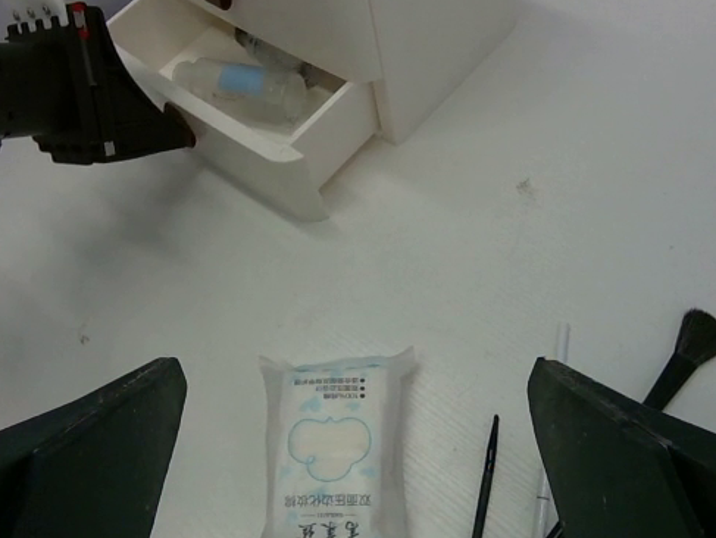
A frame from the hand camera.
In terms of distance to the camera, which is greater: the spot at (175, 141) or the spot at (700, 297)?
spot at (175, 141)
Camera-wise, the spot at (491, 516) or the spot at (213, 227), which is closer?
spot at (491, 516)
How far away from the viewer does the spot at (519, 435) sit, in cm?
35.1
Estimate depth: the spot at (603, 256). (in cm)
39.8
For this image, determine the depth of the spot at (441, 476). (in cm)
34.8
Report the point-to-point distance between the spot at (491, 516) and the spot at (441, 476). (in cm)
3.6
